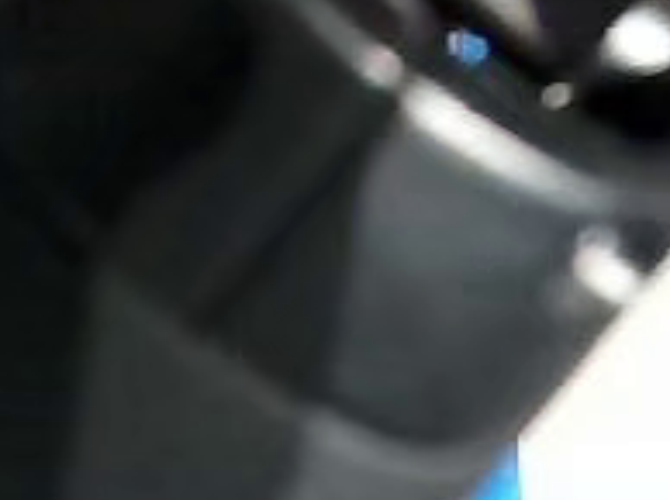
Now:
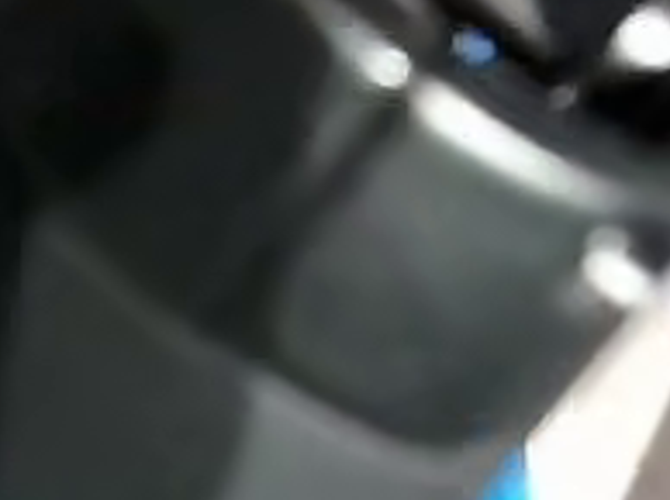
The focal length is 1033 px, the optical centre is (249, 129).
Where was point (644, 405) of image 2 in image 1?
out of view
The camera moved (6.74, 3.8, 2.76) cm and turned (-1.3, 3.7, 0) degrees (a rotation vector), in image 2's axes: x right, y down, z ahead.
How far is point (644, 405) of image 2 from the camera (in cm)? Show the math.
Same point in image 1: out of view, so can't triangulate
Depth ≈ 93.8 cm
